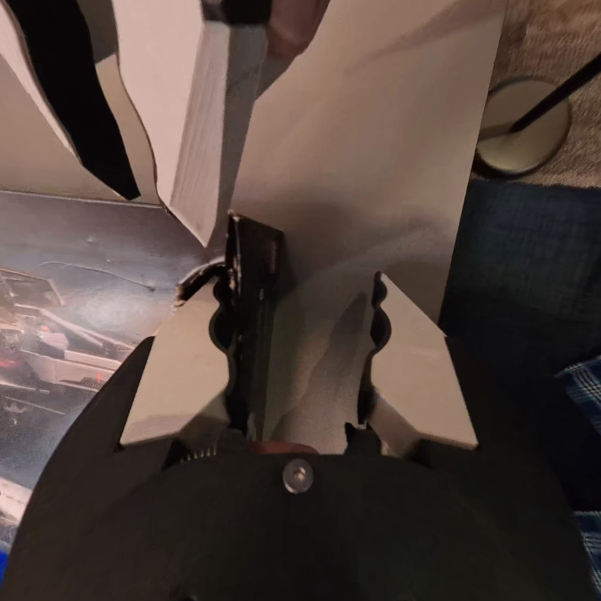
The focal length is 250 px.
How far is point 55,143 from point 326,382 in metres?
0.28

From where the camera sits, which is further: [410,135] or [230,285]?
[410,135]

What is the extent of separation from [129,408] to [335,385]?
14.0 cm

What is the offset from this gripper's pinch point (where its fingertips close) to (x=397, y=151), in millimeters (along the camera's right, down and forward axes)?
(56, -72, -4)

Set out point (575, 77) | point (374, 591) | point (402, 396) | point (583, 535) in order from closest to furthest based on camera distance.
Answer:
point (374, 591) < point (402, 396) < point (583, 535) < point (575, 77)

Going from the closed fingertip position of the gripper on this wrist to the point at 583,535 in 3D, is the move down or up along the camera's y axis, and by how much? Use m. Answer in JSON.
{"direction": "down", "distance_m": 0.179}

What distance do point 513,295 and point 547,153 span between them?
765mm

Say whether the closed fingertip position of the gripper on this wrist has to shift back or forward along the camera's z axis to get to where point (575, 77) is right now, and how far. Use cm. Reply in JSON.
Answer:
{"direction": "forward", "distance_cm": 32.4}

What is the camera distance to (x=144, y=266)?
10.3 cm

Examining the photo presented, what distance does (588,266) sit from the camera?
0.547 ft

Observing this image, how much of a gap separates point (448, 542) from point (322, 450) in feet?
0.56

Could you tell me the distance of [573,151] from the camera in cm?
66.6

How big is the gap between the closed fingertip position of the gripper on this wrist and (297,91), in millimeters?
112

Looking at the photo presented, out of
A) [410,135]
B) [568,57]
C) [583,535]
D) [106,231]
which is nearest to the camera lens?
[106,231]

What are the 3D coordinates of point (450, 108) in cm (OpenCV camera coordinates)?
(8.2, -10.5, 13.8)

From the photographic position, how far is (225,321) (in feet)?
0.34

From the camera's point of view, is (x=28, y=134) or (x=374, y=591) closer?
(x=374, y=591)

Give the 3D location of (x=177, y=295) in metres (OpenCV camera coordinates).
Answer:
(-0.056, -0.002, 0.115)

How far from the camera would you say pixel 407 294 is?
0.16m

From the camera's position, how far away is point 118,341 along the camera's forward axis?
12.0 cm

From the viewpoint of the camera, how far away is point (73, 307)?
0.400ft

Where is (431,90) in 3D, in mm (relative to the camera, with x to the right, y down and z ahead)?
(72, -115, 139)

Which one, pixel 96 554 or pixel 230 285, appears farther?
pixel 230 285

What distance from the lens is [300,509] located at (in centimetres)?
4.5

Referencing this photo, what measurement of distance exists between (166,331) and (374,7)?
198 millimetres

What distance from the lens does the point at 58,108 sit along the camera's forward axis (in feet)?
0.22

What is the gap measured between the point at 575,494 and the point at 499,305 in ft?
0.48
